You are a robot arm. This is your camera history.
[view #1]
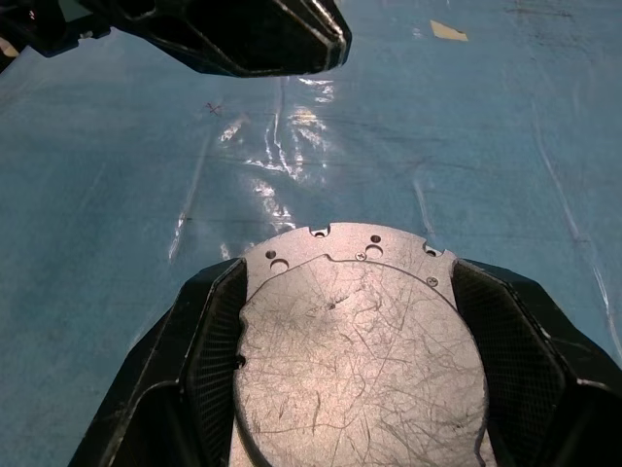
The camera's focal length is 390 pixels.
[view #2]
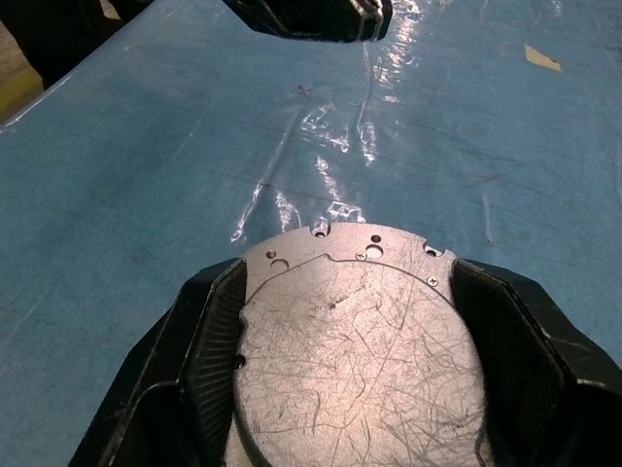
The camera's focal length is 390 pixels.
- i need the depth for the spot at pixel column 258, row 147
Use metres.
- 0.186m.
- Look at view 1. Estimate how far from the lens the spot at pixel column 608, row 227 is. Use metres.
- 0.172m.
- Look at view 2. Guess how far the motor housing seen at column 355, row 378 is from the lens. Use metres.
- 0.079m.
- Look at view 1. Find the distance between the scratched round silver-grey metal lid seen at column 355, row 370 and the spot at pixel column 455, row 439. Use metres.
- 0.022m.
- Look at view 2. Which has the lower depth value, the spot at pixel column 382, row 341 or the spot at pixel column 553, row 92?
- The spot at pixel column 382, row 341.
